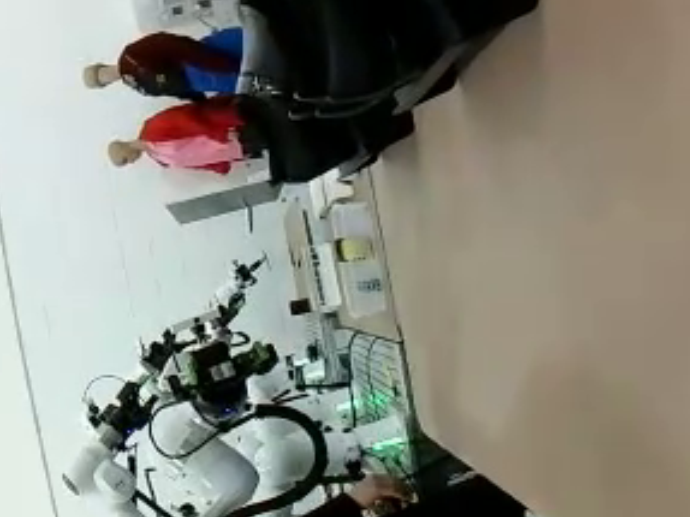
### Let me know the depth of pixel (x=191, y=256).
5.80 m.

### Let me know the depth of pixel (x=219, y=107).
5.09 m.

### Which of these is closer to the viewer: pixel (x=417, y=183) or pixel (x=27, y=498)?
Pixel (x=417, y=183).

### Depth to pixel (x=51, y=253), please.
5.61 m.

